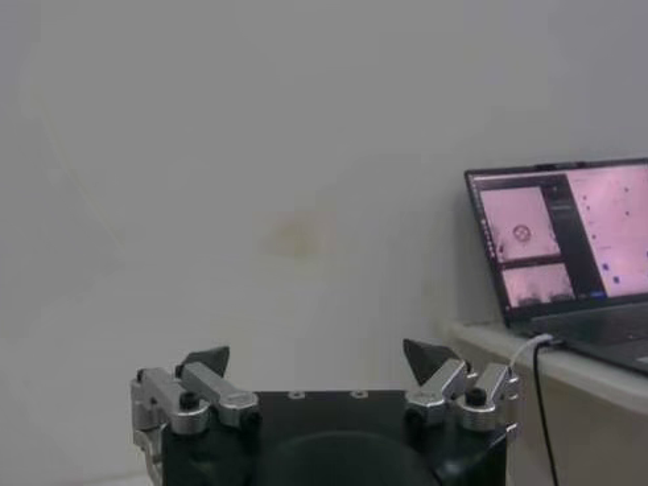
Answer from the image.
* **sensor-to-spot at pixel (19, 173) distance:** 58 centimeters.
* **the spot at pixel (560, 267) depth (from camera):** 67 centimeters.
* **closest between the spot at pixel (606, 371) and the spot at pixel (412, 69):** The spot at pixel (606, 371).
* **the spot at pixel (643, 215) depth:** 74 centimeters.
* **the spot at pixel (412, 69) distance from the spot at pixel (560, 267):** 38 centimeters.
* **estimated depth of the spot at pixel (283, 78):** 66 centimeters.
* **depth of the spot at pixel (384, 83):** 70 centimeters.
